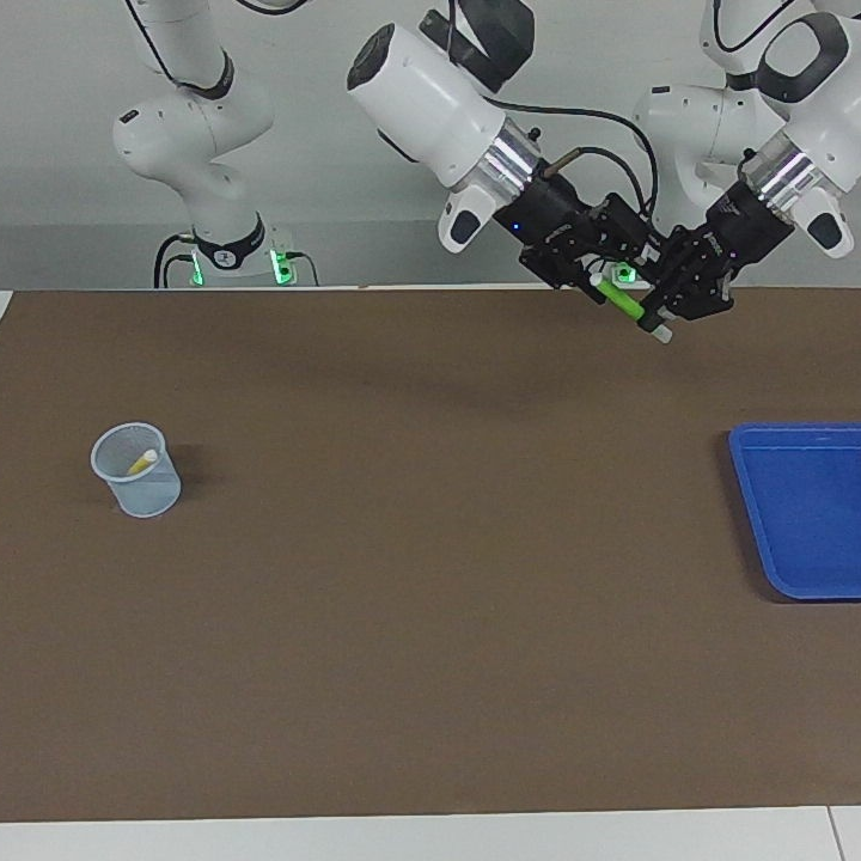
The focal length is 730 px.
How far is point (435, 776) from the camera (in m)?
0.805
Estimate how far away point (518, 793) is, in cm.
79.3
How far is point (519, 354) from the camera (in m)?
1.163
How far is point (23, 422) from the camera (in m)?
1.069
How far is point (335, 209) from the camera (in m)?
1.864
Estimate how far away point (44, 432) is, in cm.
105.7
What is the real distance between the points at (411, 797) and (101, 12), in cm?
153.5
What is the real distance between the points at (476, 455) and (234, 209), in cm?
59.6
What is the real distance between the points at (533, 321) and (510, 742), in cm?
65.3
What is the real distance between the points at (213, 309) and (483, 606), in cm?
67.0
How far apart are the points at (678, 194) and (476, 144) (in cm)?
68.5
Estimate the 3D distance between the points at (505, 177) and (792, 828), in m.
0.730
